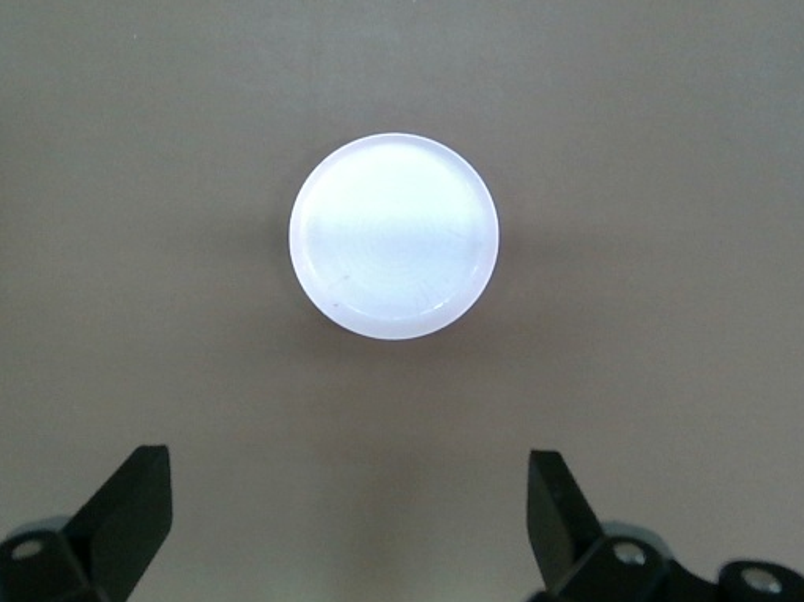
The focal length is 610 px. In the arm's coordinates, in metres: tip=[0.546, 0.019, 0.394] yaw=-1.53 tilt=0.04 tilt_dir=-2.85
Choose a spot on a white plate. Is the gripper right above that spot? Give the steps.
White plate: pixel (393, 222)
Where the gripper would land: (374, 240)
Offset right in the image ~ 0.018 m
Offset up in the image ~ 0.016 m
Image right, in the arm's axes = (cos(yaw), sin(yaw)) = (cos(-1.53), sin(-1.53)) = (0.041, -0.999)
Image up, in the arm's axes = (-sin(yaw), cos(yaw)) = (0.999, 0.041)
Move = offset right * image right + offset up * image up = 0.018 * (0.041, -0.999) + 0.016 * (0.999, 0.041) = (0.017, -0.017) m
New position = tip + move = (0.546, 0.019) + (0.017, -0.017) = (0.563, 0.002) m
Length of the move = sqrt(0.017**2 + (-0.017)**2) = 0.024 m
Lined up (within 0.02 m)? 0.024 >= 0.02, so no
